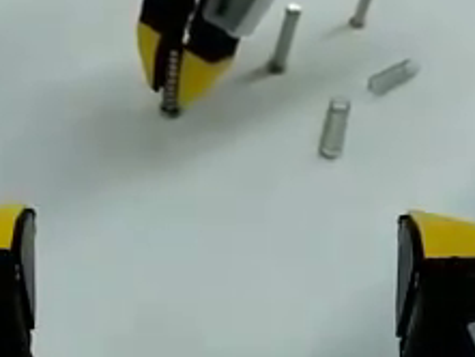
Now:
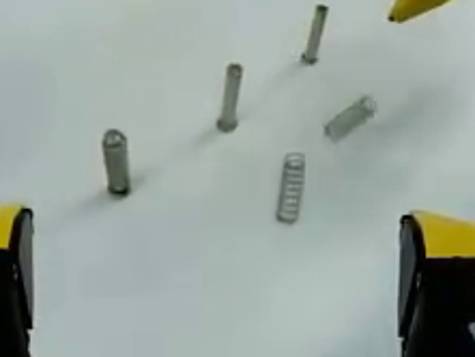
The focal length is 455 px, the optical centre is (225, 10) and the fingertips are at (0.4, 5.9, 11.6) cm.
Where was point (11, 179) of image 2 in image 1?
[50, 108]
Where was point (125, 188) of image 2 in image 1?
[175, 109]
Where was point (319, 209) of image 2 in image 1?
[359, 151]
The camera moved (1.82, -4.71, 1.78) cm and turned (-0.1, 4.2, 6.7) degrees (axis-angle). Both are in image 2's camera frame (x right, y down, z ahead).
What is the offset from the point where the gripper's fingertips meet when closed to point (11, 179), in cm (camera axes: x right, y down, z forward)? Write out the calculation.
Same point in image 1: (50, 108)
Lens distortion: too large to triangulate
Estimated depth ≈ 27.7 cm
Right of the camera ≈ -14.8 cm
Down from the camera ≈ 11.8 cm
From the fingertips = (right, down, depth) − fingertips = (-14.8, 11.8, 27.7) − (0.4, 5.9, 11.6) = (-15.2, 5.9, 16.1) cm
If I closed now, would that point be between the fingertips? no
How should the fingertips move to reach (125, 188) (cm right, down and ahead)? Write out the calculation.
Same point in image 1: (175, 109)
Lens distortion: too large to triangulate
Estimated depth ≈ 27.8 cm
Right of the camera ≈ -6.5 cm
Down from the camera ≈ 11.7 cm
From the fingertips = (right, down, depth) − fingertips = (-6.5, 11.7, 27.8) − (0.4, 5.9, 11.6) = (-6.9, 5.8, 16.2) cm
If I closed now, would that point be between the fingertips? no
